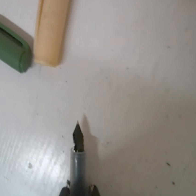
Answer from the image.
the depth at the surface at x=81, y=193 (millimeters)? 87 mm
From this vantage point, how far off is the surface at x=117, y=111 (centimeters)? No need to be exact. 9 cm
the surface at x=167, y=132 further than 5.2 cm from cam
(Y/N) Y
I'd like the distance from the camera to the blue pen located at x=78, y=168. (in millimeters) 88 mm
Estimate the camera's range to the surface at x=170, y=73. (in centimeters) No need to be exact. 9 cm
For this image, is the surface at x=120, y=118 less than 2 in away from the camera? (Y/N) N
